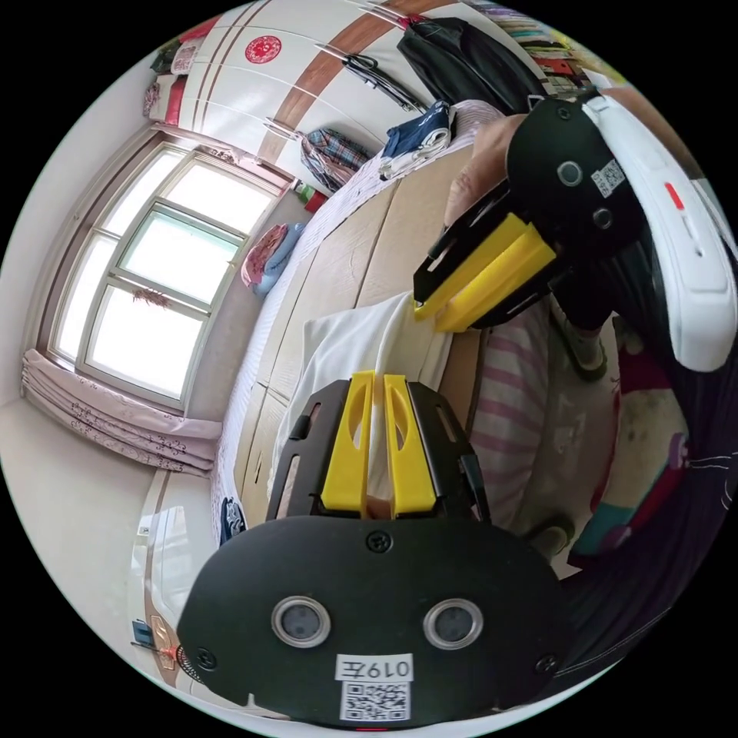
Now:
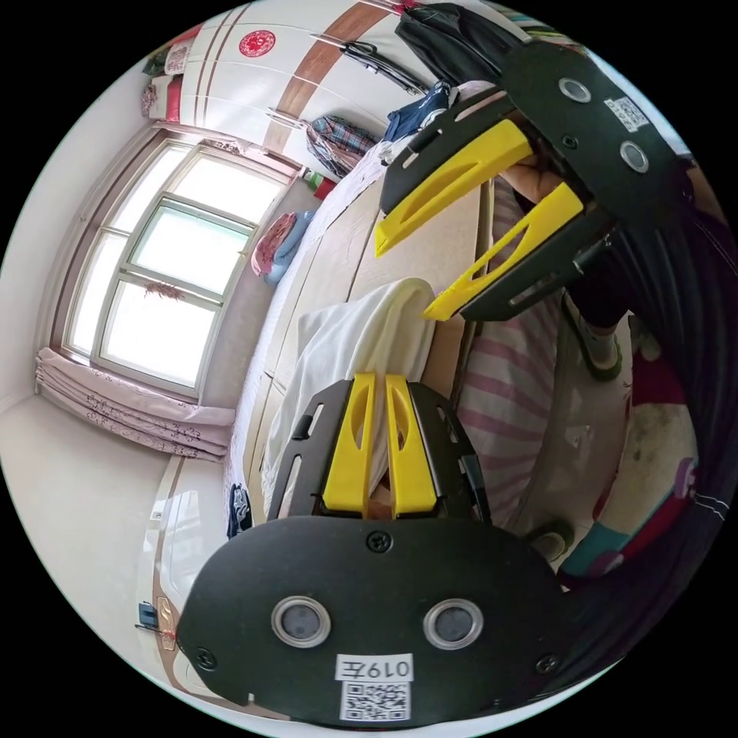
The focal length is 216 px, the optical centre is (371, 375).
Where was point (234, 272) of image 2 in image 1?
[223, 282]
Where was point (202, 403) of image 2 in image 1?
[188, 416]
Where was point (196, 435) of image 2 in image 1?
[182, 448]
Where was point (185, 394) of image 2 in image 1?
[171, 406]
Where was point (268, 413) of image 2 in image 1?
[265, 422]
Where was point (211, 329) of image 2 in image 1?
[197, 339]
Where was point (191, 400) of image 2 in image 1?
[176, 412]
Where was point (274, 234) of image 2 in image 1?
[266, 245]
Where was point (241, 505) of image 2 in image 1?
[235, 519]
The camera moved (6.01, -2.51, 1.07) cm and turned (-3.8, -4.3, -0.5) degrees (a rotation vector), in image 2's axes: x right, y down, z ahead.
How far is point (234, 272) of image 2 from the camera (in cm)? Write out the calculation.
Match in image 1: (223, 282)
Lens distortion: too large to triangulate
Depth by eye ≈ 243.9 cm
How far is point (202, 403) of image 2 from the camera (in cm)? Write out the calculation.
Match in image 1: (188, 416)
Lens distortion: too large to triangulate
Depth by eye ≈ 228.4 cm
